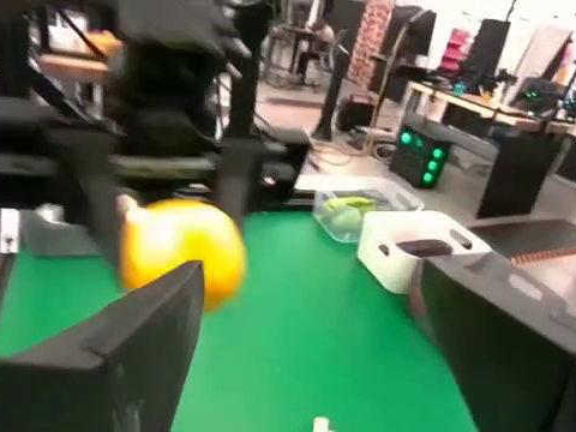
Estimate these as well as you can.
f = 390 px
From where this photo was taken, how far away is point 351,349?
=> about 53.8 cm
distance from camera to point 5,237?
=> about 54.8 cm
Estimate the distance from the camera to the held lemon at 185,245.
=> about 14.7 cm
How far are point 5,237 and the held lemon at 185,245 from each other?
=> about 54.4 cm
